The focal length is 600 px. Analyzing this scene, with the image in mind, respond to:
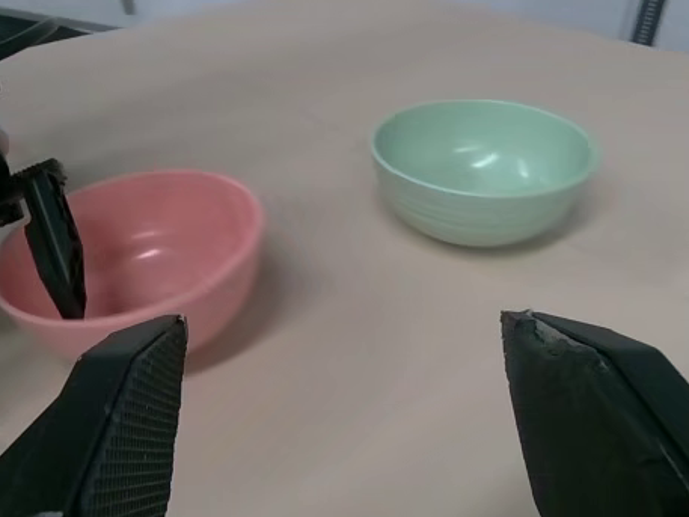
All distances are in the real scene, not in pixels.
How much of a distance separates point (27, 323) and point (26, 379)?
54 mm

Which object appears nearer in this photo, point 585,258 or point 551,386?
point 551,386

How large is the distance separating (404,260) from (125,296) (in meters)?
0.160

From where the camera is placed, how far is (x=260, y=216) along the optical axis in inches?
11.26

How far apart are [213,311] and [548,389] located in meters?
0.187

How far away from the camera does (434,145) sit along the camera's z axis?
0.400 metres

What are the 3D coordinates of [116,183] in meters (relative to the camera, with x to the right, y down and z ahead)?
(-0.124, -0.041, 0.315)

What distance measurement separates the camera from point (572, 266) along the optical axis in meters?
0.353

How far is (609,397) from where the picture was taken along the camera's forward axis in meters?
0.071

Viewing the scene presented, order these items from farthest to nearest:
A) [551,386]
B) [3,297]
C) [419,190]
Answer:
[419,190] > [3,297] > [551,386]

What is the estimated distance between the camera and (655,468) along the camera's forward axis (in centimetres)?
6.3

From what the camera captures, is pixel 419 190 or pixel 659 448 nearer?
pixel 659 448

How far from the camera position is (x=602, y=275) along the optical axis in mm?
348

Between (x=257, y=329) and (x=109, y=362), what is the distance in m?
0.232

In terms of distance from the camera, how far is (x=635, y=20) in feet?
2.766

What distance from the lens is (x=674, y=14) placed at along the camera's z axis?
0.842m

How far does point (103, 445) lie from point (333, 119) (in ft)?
1.546

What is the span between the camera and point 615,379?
0.239ft

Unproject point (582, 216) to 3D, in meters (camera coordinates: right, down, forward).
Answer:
(0.150, -0.027, 0.392)

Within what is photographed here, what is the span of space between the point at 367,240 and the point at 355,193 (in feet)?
0.178

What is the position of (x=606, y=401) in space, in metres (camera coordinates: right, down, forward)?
(0.030, 0.016, 0.070)

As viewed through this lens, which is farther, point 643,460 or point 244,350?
point 244,350

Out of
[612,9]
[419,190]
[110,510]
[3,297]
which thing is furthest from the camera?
[612,9]
